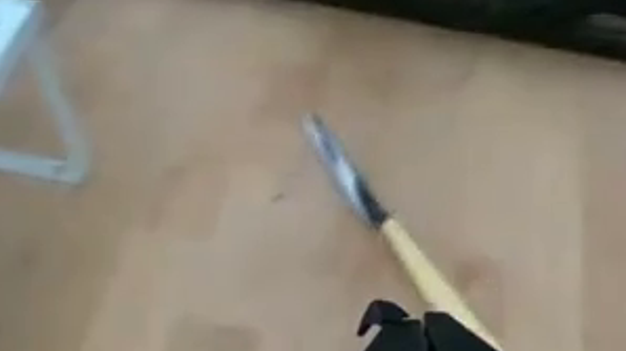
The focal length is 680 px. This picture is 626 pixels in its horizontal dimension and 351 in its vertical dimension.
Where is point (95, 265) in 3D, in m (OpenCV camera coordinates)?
(-0.131, 0.055, 0.416)

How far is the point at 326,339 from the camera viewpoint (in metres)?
0.39

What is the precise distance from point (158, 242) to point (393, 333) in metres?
0.35

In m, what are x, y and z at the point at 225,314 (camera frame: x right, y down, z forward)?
(-0.051, 0.082, 0.398)

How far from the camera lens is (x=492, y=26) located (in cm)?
54.7

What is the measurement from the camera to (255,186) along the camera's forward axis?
1.494 feet

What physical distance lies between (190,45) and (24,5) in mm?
194

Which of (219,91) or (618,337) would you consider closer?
(618,337)

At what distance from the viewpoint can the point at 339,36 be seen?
1.795 ft

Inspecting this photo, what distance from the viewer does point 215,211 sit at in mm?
442

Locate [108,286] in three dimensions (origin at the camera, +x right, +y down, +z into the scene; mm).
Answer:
(-121, 66, 407)

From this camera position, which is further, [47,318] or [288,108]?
[288,108]

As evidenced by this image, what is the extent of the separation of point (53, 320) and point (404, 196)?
0.23m

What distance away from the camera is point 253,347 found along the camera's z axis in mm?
386

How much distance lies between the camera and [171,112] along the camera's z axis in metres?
0.49

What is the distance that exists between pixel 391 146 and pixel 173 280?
17.7cm

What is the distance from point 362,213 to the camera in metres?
0.44

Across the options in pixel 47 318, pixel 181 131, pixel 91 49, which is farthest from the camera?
pixel 91 49

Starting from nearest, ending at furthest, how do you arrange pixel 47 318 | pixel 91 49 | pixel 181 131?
pixel 47 318
pixel 181 131
pixel 91 49

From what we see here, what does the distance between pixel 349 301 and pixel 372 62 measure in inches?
8.18

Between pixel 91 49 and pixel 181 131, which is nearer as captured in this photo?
pixel 181 131

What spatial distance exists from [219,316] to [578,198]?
0.25 meters

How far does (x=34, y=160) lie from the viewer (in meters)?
0.46
